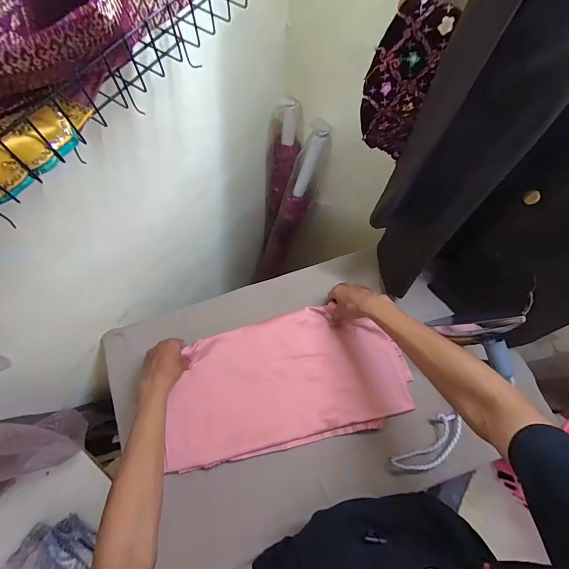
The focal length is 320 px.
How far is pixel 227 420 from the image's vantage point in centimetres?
57.3

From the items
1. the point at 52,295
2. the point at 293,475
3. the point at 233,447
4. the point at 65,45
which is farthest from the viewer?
the point at 293,475

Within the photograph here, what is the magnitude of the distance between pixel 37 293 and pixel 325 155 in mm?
660

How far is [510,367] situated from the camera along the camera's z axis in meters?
0.52

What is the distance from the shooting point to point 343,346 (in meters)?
0.65

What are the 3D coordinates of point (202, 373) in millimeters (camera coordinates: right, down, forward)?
(-161, 171, 611)

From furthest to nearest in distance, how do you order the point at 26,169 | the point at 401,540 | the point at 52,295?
the point at 52,295 → the point at 401,540 → the point at 26,169

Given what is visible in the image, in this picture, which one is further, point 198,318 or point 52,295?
point 198,318

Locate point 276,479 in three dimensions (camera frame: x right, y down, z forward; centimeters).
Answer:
(-2.1, 43.7, 72.2)

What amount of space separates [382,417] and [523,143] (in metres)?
0.47

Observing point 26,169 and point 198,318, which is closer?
point 26,169

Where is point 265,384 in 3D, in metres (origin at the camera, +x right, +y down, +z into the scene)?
(-0.037, 0.188, 0.599)

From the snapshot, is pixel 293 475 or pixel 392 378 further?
pixel 293 475

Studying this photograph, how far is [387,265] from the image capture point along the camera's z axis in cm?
70.1

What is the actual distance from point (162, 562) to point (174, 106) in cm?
75.2

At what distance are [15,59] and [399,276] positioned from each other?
638 mm

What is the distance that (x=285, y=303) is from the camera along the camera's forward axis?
0.85 meters

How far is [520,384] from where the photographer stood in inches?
25.47

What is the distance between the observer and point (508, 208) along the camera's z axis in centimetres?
56.2

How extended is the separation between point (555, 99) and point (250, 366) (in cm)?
55.0

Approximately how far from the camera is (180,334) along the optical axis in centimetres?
72.2

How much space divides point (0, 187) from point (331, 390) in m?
0.56

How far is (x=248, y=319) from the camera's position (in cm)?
81.4
